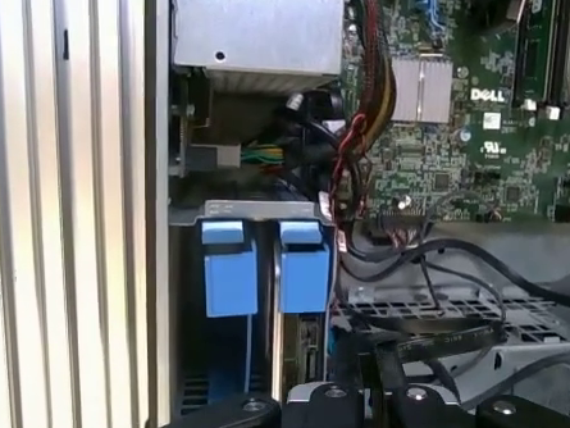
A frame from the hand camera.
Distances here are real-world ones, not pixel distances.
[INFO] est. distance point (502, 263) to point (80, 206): 31 cm
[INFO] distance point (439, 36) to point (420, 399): 30 cm
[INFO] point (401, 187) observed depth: 35 cm
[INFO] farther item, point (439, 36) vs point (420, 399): point (439, 36)
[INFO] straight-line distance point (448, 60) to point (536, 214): 14 cm
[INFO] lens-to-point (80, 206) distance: 34 cm
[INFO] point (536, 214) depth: 37 cm
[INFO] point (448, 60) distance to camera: 34 cm
